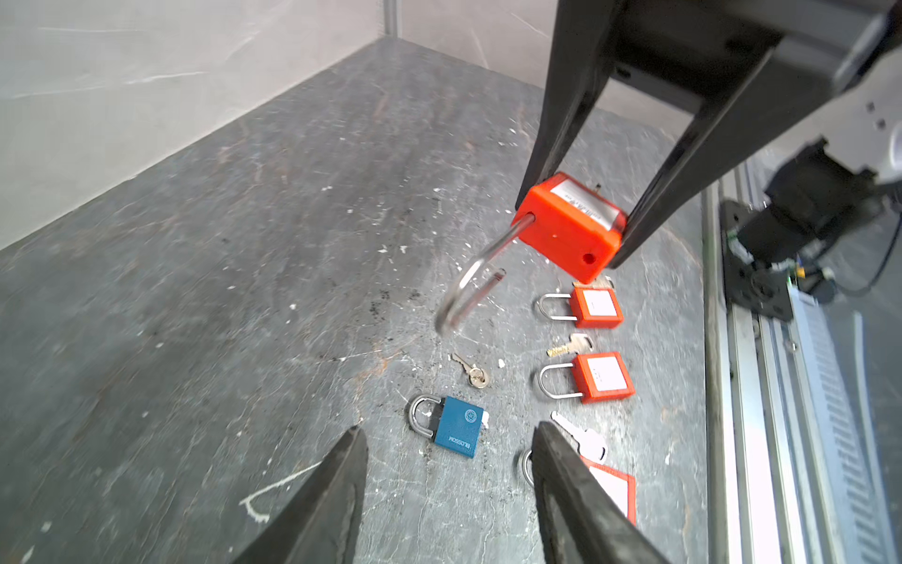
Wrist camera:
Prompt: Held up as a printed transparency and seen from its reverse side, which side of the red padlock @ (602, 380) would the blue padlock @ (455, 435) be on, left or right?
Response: Right.

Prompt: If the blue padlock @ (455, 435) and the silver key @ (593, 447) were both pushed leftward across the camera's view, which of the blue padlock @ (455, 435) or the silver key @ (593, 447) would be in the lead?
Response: The blue padlock.

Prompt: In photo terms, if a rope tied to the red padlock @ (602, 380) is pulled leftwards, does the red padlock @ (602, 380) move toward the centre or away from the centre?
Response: Toward the centre.

